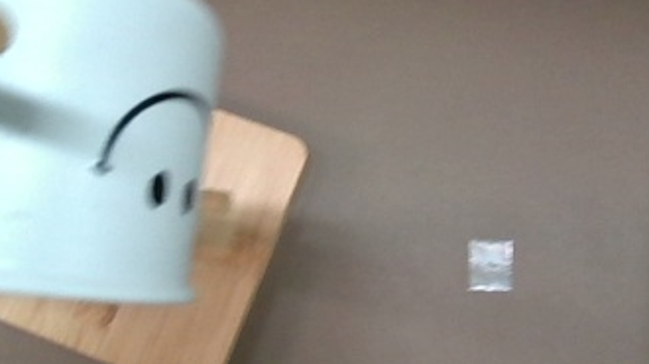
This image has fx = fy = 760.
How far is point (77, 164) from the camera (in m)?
0.185
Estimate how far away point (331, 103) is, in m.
0.481
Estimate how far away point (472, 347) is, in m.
0.438
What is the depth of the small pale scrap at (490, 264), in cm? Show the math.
True size ≈ 2.9 cm
Edges: (490, 241), (490, 290)
Size in the image = 290 - 241 = 49 px
Distance from the camera = focal length × true size / size in the image = 760 × 2.9 / 49 = 45.0 cm
